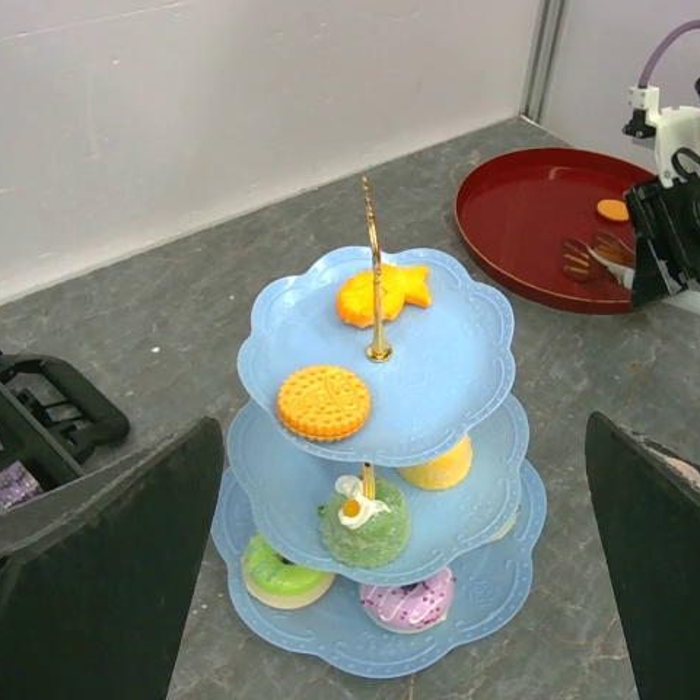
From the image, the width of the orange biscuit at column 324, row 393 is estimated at 46 mm.
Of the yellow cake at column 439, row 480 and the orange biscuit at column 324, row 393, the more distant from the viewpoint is the yellow cake.
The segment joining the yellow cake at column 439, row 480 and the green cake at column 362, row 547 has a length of 73 mm.
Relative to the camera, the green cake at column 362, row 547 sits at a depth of 368 mm.
